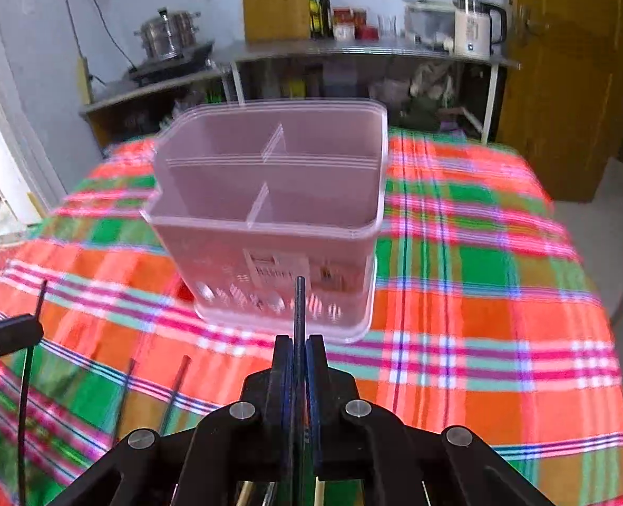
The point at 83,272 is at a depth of 11.9 inches.
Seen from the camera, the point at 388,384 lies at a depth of 8.1 inches.
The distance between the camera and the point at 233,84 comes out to 43.1 inches.
